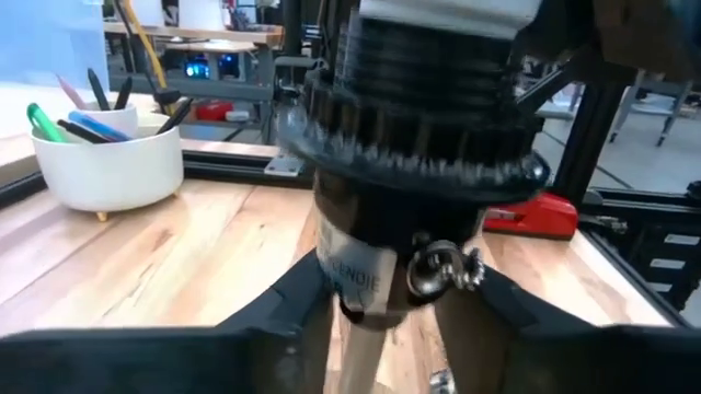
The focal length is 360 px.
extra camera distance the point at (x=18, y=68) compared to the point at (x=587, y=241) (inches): 4.1
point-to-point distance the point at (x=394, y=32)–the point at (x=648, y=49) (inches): 3.1
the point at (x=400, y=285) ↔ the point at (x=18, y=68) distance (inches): 31.8
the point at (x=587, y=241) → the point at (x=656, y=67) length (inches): 18.6
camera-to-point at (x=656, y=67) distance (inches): 3.7
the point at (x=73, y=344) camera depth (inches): 1.4
